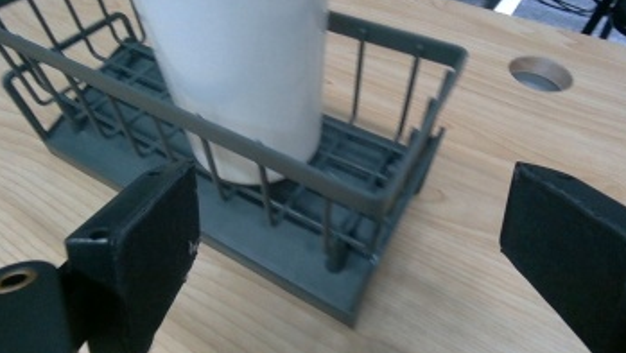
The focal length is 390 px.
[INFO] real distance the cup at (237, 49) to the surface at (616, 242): 109 mm
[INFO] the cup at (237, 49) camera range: 124 mm
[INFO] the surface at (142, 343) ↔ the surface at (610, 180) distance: 286 mm
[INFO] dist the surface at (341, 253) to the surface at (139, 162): 135 mm
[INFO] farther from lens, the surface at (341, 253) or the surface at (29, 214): The surface at (29, 214)
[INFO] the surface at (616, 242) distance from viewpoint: 65 mm
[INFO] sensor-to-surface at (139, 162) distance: 232 mm
